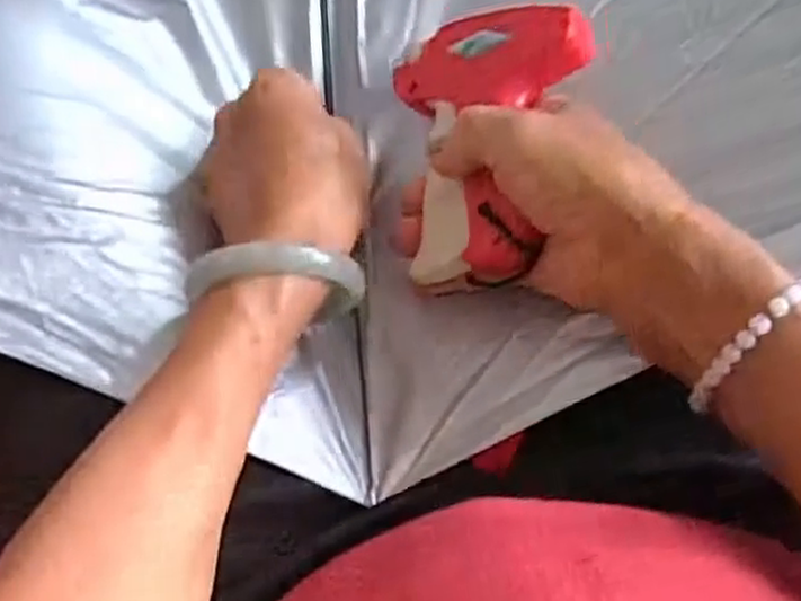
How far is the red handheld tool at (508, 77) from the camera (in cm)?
37.9
